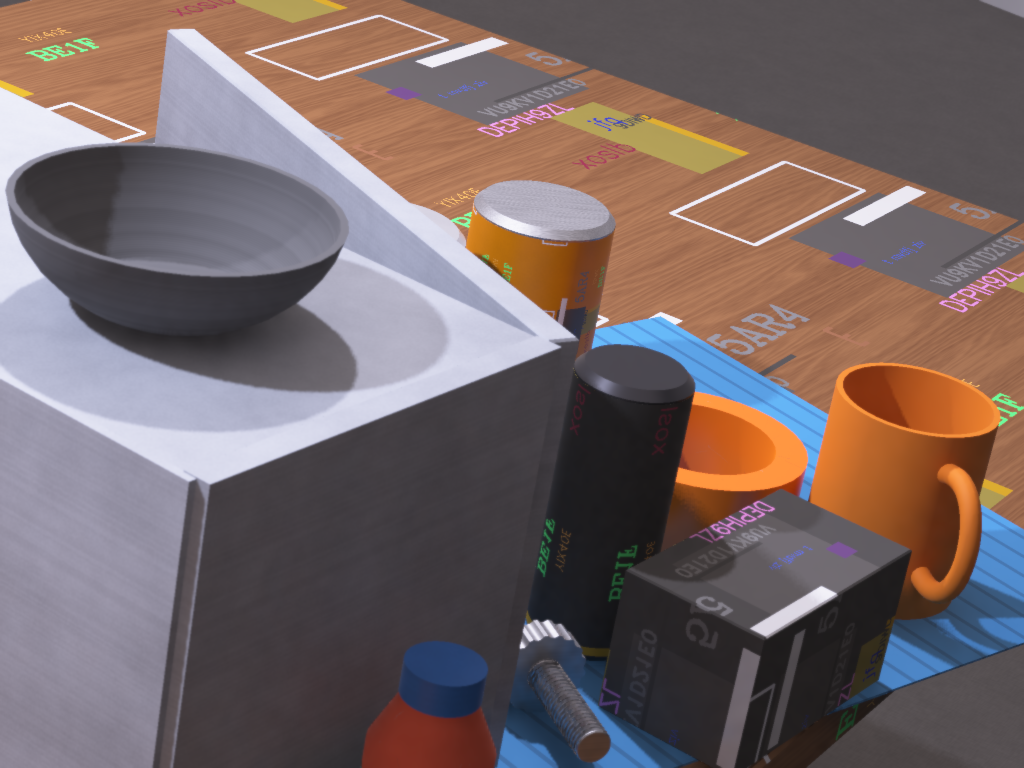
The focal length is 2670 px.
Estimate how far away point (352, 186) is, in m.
1.114
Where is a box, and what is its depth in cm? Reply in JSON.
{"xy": [752, 629], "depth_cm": 108.7}
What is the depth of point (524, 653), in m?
1.115
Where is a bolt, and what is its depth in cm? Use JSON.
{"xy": [557, 687], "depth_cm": 110.5}
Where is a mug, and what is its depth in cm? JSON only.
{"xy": [910, 471], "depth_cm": 122.7}
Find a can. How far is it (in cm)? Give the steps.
Pixel: (609, 486)
Edge pixels: (582, 651), (640, 347)
Size in pixels = √((640 - 582)² + (651 - 347)²) = 309 px
Real size ≈ 13.6 cm
Depth = focal length × real size / size in pixels = 2670 × 13.6 / 309 = 117.5 cm
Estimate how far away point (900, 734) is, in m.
2.437
